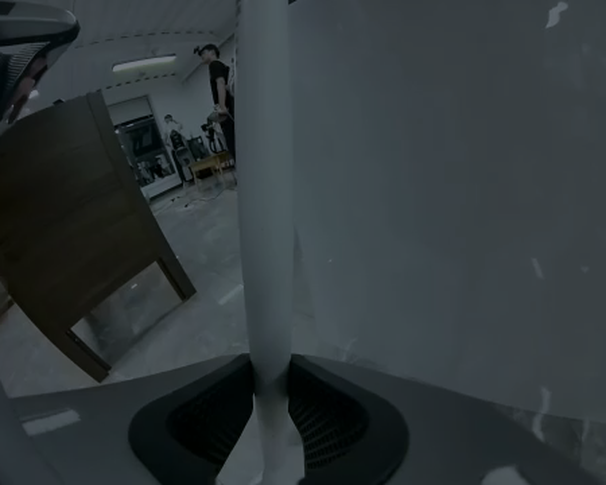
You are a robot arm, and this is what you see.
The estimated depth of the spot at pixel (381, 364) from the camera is 36.9 cm.
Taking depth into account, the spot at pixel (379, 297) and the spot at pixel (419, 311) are 6.6 cm apart.
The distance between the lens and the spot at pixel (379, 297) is 31.6 cm.
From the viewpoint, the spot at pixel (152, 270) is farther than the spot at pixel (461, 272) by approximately 69.1 cm.
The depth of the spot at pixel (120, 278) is 44.1 cm.
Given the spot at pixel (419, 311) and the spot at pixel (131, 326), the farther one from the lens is the spot at pixel (131, 326).
